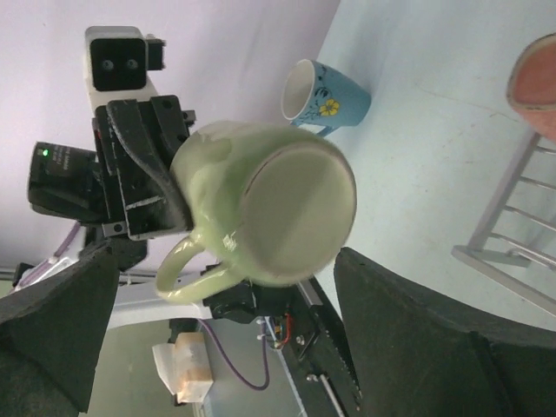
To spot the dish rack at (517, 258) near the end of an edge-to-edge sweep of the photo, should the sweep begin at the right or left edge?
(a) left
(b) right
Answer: (a) left
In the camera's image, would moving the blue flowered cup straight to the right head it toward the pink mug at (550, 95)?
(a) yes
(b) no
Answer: (a) yes
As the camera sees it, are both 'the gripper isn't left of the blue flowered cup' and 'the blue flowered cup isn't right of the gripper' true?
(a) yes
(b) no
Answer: (b) no
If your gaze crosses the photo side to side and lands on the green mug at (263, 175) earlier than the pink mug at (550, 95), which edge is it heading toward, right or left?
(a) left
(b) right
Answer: (b) right
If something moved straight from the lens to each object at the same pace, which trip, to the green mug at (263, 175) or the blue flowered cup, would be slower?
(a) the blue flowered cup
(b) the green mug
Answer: (a) the blue flowered cup
